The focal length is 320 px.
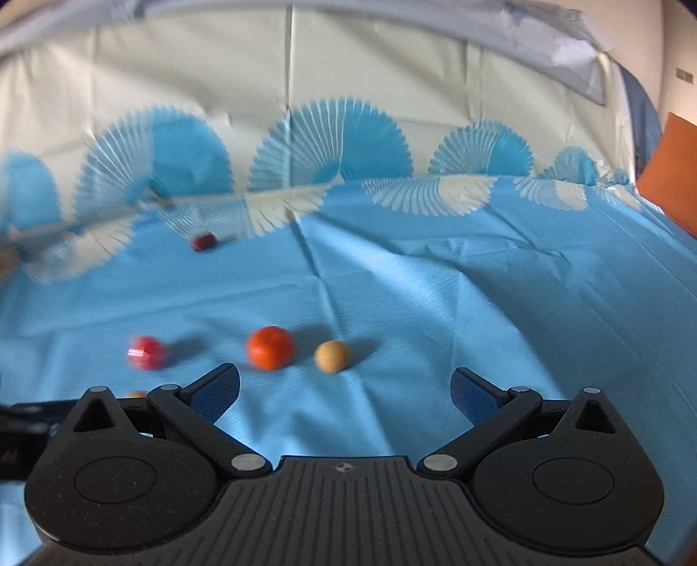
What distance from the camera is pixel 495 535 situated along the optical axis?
3.6cm

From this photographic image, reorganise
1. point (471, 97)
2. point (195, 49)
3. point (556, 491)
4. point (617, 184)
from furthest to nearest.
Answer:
point (617, 184) > point (471, 97) > point (195, 49) > point (556, 491)

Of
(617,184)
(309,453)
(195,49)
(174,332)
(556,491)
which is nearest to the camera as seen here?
(556,491)

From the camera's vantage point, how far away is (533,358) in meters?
0.22

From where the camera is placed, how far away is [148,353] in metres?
0.23

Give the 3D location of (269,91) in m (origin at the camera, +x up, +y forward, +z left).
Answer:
(0.293, 0.402, 0.112)

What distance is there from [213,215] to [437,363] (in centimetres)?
35.5

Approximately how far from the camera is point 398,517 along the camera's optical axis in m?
0.04

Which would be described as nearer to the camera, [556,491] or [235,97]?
[556,491]

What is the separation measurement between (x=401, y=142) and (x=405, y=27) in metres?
0.21

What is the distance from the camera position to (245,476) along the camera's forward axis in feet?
0.18

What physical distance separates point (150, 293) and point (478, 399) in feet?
1.10

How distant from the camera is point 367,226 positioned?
41.1 centimetres

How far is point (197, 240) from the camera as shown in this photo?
37.3 cm

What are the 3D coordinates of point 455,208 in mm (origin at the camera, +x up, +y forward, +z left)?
(124, 457, -163)

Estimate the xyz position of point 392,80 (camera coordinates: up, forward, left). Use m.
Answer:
(0.338, 0.438, -0.074)

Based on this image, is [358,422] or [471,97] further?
[471,97]

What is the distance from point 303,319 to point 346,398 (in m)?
0.09

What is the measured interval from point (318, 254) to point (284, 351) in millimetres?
148

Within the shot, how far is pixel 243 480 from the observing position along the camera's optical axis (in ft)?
0.17

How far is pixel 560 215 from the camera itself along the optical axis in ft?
1.60

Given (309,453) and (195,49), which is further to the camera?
(195,49)

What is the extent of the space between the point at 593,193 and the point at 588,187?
0.02 meters
